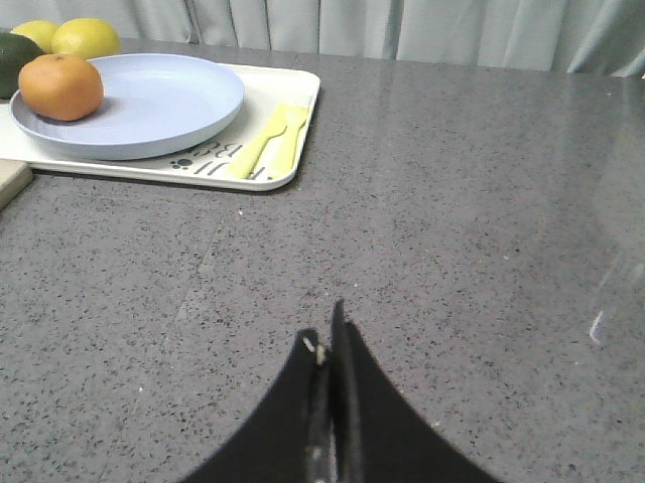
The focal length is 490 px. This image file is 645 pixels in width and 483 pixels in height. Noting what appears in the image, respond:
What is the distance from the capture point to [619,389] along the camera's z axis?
0.290m

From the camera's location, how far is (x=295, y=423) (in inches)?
2.96

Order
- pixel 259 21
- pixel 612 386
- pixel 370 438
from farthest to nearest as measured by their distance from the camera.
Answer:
pixel 259 21 > pixel 612 386 > pixel 370 438

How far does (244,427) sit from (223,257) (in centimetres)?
29.6

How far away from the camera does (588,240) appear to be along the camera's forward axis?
399 millimetres

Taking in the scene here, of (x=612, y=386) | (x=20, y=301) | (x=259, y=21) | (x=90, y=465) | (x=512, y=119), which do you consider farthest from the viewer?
(x=259, y=21)

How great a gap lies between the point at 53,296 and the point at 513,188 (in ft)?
1.256

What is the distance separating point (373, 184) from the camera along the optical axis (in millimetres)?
453

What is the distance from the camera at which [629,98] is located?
2.077 feet

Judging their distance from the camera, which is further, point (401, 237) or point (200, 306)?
point (401, 237)

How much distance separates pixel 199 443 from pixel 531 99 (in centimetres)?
55.7

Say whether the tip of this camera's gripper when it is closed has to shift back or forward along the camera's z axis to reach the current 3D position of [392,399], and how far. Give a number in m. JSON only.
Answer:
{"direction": "back", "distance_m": 0.035}

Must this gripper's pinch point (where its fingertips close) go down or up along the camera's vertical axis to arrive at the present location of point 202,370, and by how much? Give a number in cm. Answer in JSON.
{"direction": "down", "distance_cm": 5.0}

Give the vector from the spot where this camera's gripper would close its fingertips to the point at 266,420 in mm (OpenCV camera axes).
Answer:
(-11, -3, -40)

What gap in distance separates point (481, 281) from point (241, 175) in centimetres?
22.1

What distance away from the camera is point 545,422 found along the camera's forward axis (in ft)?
0.894

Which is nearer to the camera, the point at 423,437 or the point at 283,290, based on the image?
the point at 423,437

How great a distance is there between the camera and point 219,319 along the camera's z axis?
31.9 centimetres

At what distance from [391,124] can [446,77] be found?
0.170 metres

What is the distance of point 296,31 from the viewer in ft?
2.342

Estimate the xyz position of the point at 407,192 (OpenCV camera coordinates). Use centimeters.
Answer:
(7.9, -3.3, 44.5)

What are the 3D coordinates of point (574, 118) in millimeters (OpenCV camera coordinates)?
(296, -130, 581)

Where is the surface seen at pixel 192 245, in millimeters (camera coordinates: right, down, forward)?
(-95, 11, 374)

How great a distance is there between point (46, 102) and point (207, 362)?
33.5cm

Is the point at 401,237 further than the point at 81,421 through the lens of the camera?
Yes

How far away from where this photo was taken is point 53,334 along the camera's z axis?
306 millimetres

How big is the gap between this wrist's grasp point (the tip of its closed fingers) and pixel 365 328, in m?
0.207
